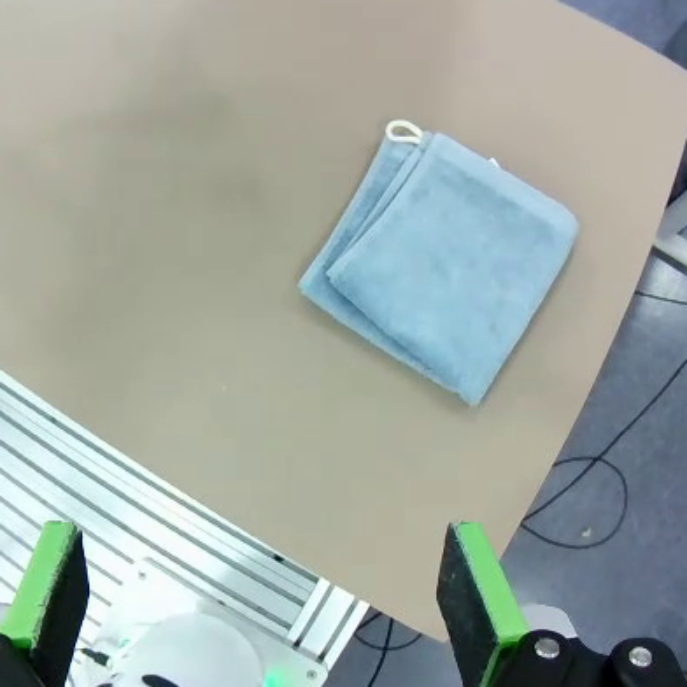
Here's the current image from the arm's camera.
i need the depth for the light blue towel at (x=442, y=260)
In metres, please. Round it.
0.50 metres, roughly.
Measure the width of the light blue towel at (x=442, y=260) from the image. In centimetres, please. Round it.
Maybe 18 centimetres.
